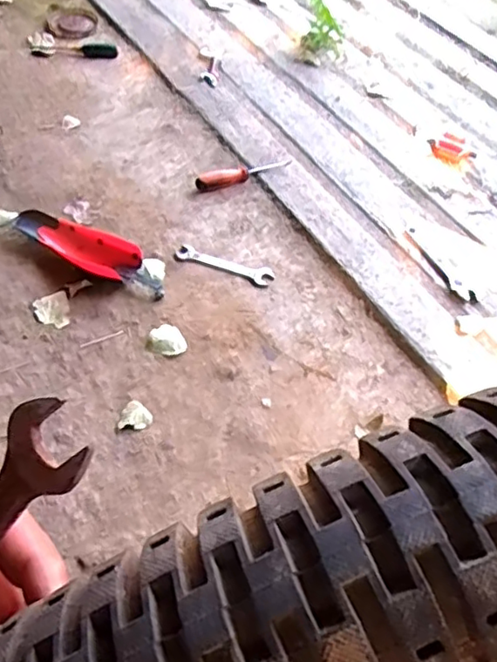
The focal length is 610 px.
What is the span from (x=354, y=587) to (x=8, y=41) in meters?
1.598

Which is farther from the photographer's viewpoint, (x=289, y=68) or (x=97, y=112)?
(x=289, y=68)

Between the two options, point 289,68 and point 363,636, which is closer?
point 363,636

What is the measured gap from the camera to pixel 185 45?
1377mm

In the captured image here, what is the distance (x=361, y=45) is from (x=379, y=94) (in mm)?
195

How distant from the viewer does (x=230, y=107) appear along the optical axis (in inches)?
50.67

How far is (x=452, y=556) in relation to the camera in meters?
0.122

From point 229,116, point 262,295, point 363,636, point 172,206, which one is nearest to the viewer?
point 363,636

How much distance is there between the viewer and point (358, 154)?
1.270 metres

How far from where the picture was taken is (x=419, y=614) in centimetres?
11.9

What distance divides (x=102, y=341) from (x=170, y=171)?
41.3cm

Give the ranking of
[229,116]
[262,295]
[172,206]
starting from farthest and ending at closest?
1. [229,116]
2. [172,206]
3. [262,295]

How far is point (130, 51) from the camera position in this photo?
134.3cm

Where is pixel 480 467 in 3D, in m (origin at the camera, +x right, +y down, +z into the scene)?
(0.048, 0.028, 0.131)

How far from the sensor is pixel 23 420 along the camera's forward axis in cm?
20.7

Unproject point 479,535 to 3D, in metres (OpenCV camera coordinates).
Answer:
(0.045, 0.040, 0.124)

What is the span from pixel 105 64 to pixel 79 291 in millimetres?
634

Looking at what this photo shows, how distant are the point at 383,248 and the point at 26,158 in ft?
2.335

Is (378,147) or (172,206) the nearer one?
(172,206)

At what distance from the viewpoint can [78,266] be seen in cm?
101.4

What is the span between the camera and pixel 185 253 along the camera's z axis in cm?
107.5

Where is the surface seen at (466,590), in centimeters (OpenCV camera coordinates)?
(4.2, 4.9, 12.1)

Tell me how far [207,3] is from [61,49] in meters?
0.403
